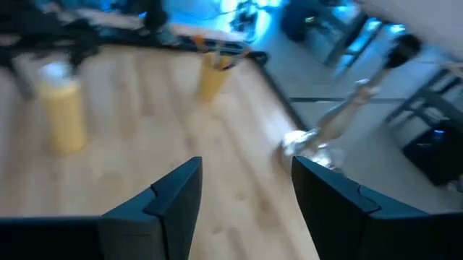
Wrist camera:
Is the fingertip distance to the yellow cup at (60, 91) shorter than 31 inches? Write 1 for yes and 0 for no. 1
